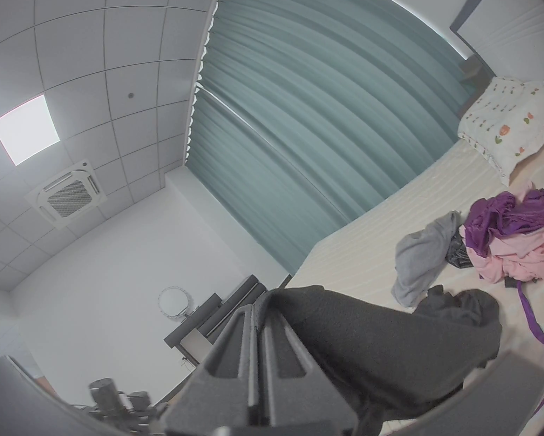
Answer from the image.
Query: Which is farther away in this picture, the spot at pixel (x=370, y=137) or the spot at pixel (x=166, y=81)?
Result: Checking the spot at pixel (x=370, y=137) against the spot at pixel (x=166, y=81), the farther from the camera turns out to be the spot at pixel (x=166, y=81).
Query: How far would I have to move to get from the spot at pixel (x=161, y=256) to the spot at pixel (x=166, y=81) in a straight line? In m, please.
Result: The segment joining the spot at pixel (x=161, y=256) and the spot at pixel (x=166, y=81) has a length of 2.57 meters.
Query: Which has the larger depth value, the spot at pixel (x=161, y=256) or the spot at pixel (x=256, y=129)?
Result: In terms of distance to the camera, between the spot at pixel (x=161, y=256) and the spot at pixel (x=256, y=129) the larger belongs to the spot at pixel (x=161, y=256).
